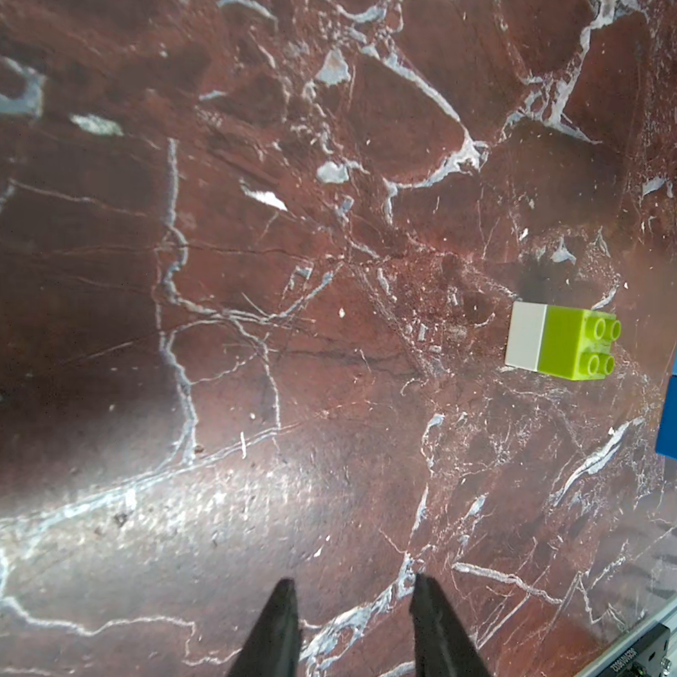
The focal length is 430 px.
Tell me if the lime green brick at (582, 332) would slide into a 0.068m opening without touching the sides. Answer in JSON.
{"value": true}

